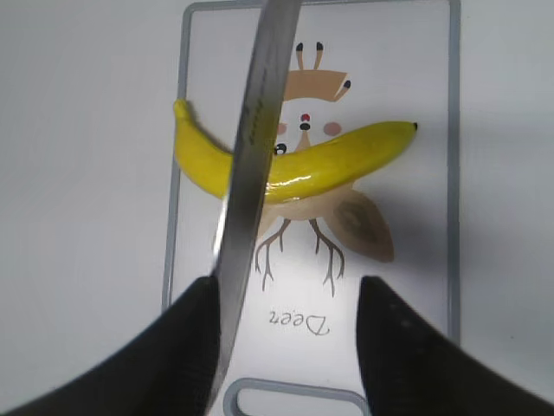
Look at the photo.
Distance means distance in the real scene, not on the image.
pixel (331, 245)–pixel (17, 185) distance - 28 centimeters
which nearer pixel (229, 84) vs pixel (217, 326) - Pixel (217, 326)
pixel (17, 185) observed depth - 38 centimeters
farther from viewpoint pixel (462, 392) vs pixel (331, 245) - Pixel (331, 245)
